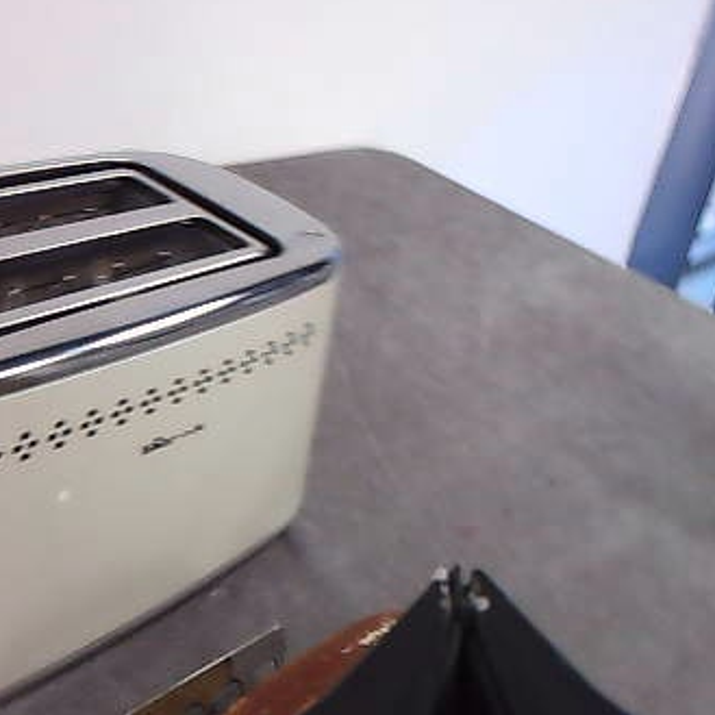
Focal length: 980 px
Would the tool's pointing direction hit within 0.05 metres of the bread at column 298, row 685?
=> No.
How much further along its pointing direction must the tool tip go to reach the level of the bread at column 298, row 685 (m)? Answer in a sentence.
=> In the pointing direction, the distance still to close between the jaws and the bread at column 298, row 685 is 0.128 metres.
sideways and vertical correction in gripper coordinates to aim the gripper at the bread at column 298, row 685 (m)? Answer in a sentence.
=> Aligning the claw with the bread at column 298, row 685 in the tool frame takes 0.048 metres to the left and 0.107 metres down.
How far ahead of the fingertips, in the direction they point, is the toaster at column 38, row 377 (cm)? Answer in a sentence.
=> Moving straight along its axis, the tool tip reaches the level of the toaster at column 38, row 377 after 21.4 centimetres.
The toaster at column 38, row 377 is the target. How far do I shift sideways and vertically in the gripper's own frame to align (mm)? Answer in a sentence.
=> To center the toaster at column 38, row 377 on the tool axis, the gripper moves 149 millimetres to the left and 41 millimetres down.
